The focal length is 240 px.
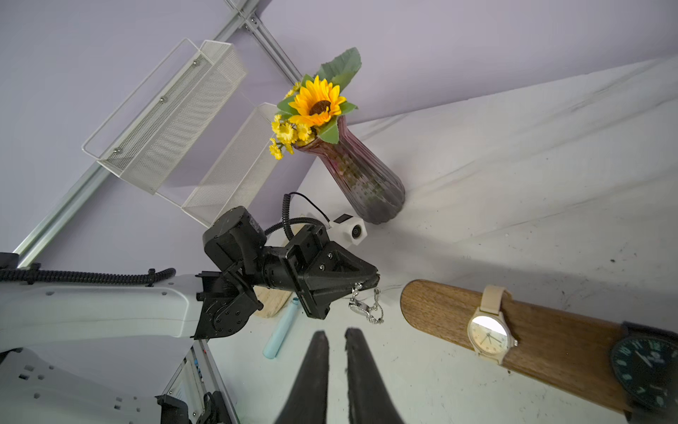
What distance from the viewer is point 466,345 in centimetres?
21.7

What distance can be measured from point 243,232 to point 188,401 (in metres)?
0.50

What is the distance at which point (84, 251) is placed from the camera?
50.7cm

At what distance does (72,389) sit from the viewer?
0.28m

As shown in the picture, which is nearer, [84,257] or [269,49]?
[84,257]

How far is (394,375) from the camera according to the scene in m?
0.31

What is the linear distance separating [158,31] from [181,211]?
383 millimetres

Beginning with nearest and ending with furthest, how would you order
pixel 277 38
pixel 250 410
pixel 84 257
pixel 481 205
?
1. pixel 481 205
2. pixel 250 410
3. pixel 84 257
4. pixel 277 38

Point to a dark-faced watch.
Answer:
[645, 363]

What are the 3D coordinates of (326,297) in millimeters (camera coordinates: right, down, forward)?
(-10, 100, 284)

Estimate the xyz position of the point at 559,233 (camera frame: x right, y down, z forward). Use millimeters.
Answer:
(268, 30, 282)

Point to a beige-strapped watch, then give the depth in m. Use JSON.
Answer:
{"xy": [490, 332], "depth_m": 0.202}

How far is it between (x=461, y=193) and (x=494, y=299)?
0.21m

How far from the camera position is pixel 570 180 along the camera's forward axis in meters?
0.30

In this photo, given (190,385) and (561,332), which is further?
(190,385)

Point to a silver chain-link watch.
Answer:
(366, 308)

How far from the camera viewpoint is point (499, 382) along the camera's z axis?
0.25 meters

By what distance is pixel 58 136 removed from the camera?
45.8 cm

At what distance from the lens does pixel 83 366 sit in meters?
0.54

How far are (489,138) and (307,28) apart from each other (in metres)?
0.49
